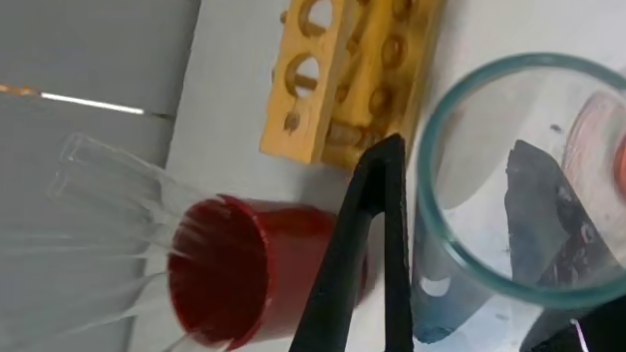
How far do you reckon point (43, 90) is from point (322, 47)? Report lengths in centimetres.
Close to 22.9 centimetres.
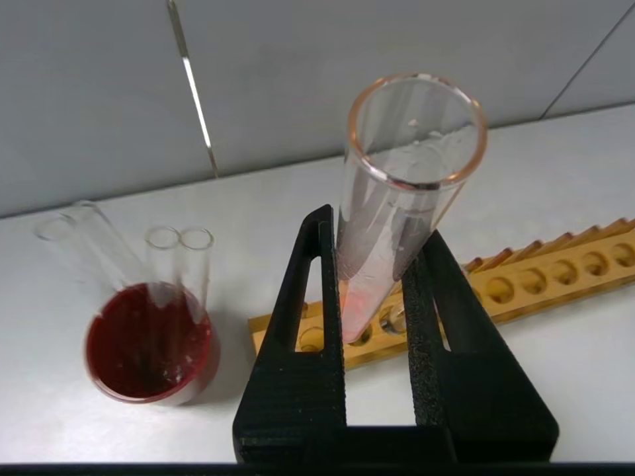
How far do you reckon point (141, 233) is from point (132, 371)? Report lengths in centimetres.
Close to 14.4 centimetres.
